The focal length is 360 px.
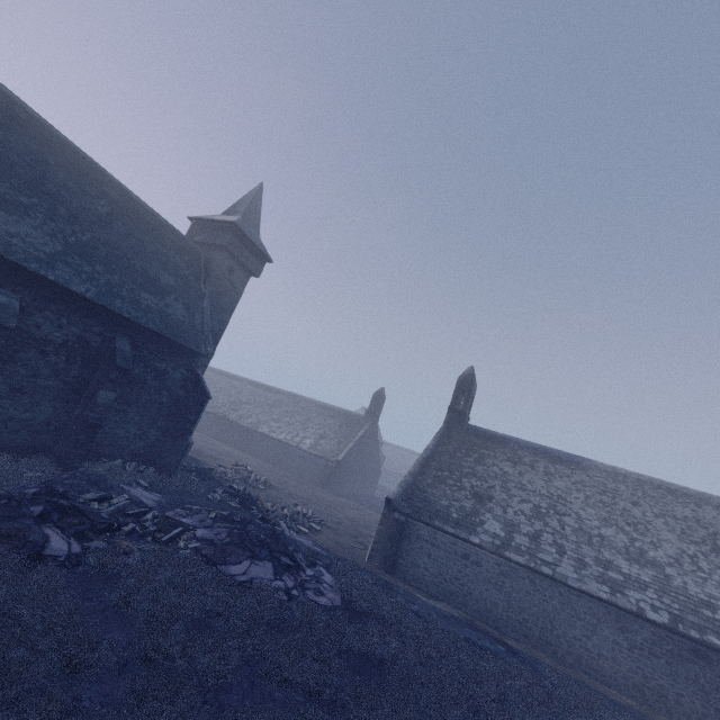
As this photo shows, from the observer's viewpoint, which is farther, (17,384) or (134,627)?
(17,384)

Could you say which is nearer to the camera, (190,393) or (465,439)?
(190,393)

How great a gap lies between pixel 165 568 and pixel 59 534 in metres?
2.99

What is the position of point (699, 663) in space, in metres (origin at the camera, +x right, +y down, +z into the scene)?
(12.13, 10.84, 12.88)

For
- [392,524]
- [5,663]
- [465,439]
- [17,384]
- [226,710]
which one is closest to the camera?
[5,663]

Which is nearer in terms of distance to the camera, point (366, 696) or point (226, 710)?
point (226, 710)

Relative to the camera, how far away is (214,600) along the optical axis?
9.47 m

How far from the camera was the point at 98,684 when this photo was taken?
5.96 meters

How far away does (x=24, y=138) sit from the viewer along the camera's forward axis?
1441 centimetres

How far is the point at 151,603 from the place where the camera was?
26.8 ft

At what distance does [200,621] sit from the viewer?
856 cm

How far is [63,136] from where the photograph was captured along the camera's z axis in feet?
52.9

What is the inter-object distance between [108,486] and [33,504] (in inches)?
160

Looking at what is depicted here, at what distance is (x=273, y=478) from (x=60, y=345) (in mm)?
21476

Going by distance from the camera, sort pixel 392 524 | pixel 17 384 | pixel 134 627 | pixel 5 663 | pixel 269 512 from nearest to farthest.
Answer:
1. pixel 5 663
2. pixel 134 627
3. pixel 17 384
4. pixel 392 524
5. pixel 269 512

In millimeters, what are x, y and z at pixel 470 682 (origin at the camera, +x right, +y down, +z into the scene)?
(2972, 8645, 9656)

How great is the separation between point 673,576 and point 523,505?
19.8 ft

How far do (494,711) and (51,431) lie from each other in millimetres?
18015

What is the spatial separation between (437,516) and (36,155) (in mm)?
23671

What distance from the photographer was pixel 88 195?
647 inches

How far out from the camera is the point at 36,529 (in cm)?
921

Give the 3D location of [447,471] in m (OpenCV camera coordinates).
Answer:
(5.01, 6.44, 20.70)

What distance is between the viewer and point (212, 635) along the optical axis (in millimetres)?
7500
